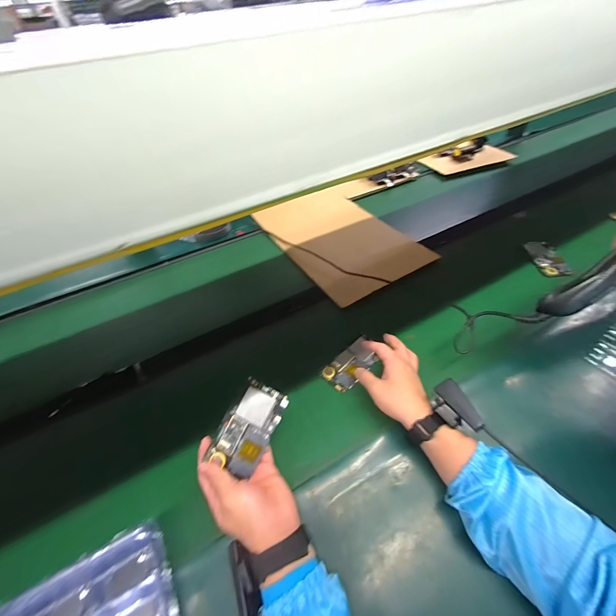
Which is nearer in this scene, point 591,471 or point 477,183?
point 591,471

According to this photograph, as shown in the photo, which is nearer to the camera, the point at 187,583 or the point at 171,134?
the point at 187,583

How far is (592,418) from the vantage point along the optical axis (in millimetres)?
468

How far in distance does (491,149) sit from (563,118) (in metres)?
0.280

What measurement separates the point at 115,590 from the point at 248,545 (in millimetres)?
167

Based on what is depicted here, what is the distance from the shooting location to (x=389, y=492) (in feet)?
1.332

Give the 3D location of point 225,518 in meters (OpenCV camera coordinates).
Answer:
(-0.093, 0.238, 0.333)

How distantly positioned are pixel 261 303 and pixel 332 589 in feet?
2.469

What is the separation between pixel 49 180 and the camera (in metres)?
0.396

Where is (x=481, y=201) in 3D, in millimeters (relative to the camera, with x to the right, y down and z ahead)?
(527, -324, 896)

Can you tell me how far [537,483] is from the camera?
0.336 m

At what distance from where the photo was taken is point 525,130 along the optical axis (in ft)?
3.953

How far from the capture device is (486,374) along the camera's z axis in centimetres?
55.3

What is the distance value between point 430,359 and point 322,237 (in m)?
0.414

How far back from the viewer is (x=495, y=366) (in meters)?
0.552

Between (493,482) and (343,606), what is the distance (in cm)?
20.7

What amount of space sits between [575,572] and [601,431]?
10.32 inches

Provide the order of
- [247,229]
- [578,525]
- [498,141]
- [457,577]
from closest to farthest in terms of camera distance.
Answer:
[578,525] → [457,577] → [247,229] → [498,141]

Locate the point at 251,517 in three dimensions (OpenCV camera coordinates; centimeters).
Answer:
(-6.1, 22.8, 32.0)

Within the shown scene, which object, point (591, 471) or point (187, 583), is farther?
point (591, 471)

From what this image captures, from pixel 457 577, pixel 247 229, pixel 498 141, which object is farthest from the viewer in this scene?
pixel 498 141

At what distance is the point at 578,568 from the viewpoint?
28.8 centimetres

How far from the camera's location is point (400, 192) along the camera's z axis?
1028mm
